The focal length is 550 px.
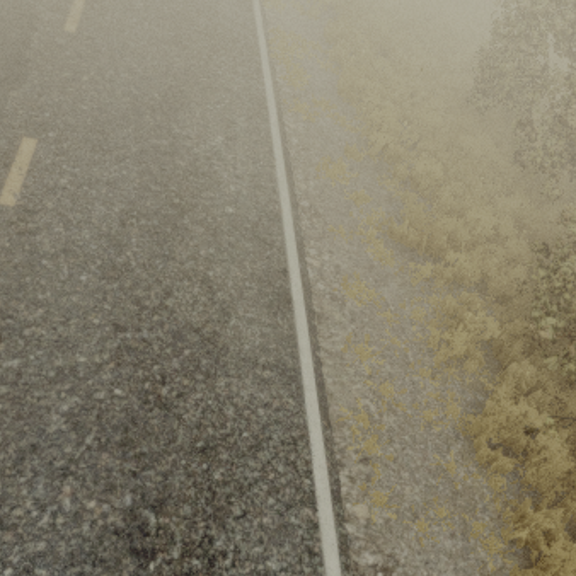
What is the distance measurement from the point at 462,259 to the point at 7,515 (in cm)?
720

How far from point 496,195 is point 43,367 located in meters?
9.54

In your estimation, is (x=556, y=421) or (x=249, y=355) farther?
(x=556, y=421)

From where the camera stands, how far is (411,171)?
1137 cm

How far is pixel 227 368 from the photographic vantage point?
6.43 m

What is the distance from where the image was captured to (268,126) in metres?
10.8

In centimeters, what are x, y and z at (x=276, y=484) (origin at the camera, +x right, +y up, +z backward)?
(-10, -206, -553)

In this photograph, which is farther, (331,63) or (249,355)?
(331,63)

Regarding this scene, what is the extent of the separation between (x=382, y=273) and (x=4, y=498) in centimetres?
601

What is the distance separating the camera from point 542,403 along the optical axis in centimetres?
736

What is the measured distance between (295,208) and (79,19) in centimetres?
562

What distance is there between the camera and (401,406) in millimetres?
6872

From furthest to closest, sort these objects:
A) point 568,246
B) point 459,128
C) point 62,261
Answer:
point 459,128, point 568,246, point 62,261

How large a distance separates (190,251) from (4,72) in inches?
171

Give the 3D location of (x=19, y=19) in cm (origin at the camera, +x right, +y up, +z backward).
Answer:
(-445, 448, -1068)

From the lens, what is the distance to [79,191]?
789 cm

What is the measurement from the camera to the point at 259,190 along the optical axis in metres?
9.24

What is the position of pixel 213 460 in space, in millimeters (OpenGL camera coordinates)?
(-729, -1778, -5539)

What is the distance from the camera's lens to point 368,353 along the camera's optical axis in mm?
7337

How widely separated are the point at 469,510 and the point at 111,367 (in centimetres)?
438

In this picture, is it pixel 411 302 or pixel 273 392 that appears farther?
pixel 411 302

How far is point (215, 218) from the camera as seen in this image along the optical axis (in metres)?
8.34

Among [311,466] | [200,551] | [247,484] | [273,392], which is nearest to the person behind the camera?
[200,551]
